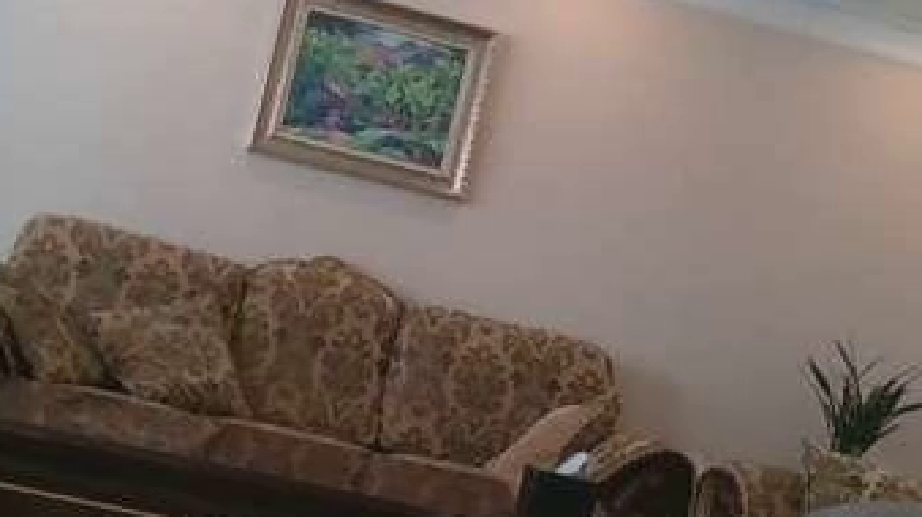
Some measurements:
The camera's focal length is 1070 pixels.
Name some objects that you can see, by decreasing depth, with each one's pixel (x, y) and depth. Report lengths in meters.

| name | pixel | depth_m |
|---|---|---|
| brown floral cushion | [458, 385] | 3.558 |
| brown floral cushion | [314, 338] | 3.546 |
| brown floral cushion | [88, 268] | 3.455 |
| brown floral cushion | [178, 357] | 3.249 |

